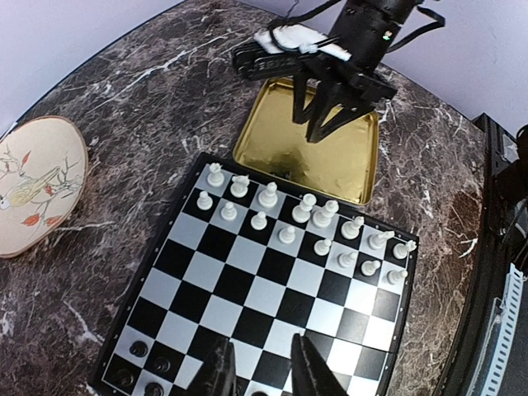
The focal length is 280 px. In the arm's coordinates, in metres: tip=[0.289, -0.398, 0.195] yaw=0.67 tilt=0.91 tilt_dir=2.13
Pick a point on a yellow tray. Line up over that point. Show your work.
Yellow tray: pixel (336, 167)
Where the gripper would land: (238, 341)
Error right in the image ~ 0.121 m
Error up in the image ~ 0.201 m
Image right, in the arm's axes = (cos(yaw), sin(yaw)) = (cos(0.67), sin(0.67)) = (0.784, 0.621)
Image up, in the arm's axes = (-sin(yaw), cos(yaw)) = (-0.621, 0.784)
Move = error right * image right + error up * image up = 0.121 * (0.784, 0.621) + 0.201 * (-0.621, 0.784) = (-0.030, 0.233) m
Target = tip + move = (0.289, -0.398) + (-0.030, 0.233) = (0.259, -0.165) m
Length of the move = sqrt((-0.030)**2 + 0.233**2) = 0.235 m
Already lined up (within 0.02 m)? 0.235 >= 0.02, so no
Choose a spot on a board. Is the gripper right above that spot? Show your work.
Board: pixel (215, 276)
Where the gripper would land: (238, 341)
Error right in the image ~ -0.023 m
Error up in the image ~ 0.061 m
Image right, in the arm's axes = (cos(yaw), sin(yaw)) = (cos(0.67), sin(0.67)) = (0.784, 0.621)
Image up, in the arm's axes = (-sin(yaw), cos(yaw)) = (-0.621, 0.784)
Move = error right * image right + error up * image up = -0.023 * (0.784, 0.621) + 0.061 * (-0.621, 0.784) = (-0.056, 0.034) m
Target = tip + move = (0.289, -0.398) + (-0.056, 0.034) = (0.233, -0.364) m
Length of the move = sqrt((-0.056)**2 + 0.034**2) = 0.066 m
Lined up (within 0.02 m)? 0.066 >= 0.02, so no
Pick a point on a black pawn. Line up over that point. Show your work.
Black pawn: pixel (138, 350)
Where the gripper would land: (238, 341)
Error right in the image ~ -0.093 m
Error up in the image ~ -0.014 m
Image right, in the arm's axes = (cos(yaw), sin(yaw)) = (cos(0.67), sin(0.67)) = (0.784, 0.621)
Image up, in the arm's axes = (-sin(yaw), cos(yaw)) = (-0.621, 0.784)
Move = error right * image right + error up * image up = -0.093 * (0.784, 0.621) + (-0.014) * (-0.621, 0.784) = (-0.064, -0.069) m
Target = tip + move = (0.289, -0.398) + (-0.064, -0.069) = (0.225, -0.467) m
Length of the move = sqrt((-0.064)**2 + (-0.069)**2) = 0.094 m
Already lined up (within 0.02 m)? 0.094 >= 0.02, so no
